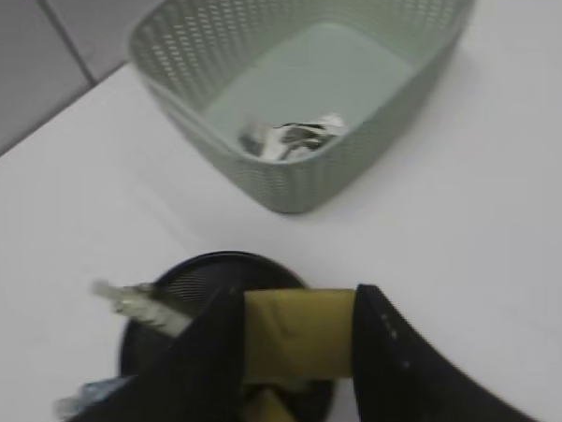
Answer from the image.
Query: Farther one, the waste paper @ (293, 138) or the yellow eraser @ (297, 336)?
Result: The waste paper is the farther one.
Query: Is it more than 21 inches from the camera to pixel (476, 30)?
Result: Nope
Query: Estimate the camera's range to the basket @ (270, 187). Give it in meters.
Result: Approximately 0.26 meters.
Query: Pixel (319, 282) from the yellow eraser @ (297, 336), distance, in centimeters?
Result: Around 17 centimeters.
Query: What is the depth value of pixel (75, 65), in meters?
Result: Depth: 0.35 meters.
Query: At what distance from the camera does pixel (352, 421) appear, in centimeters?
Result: About 26 centimeters from the camera.
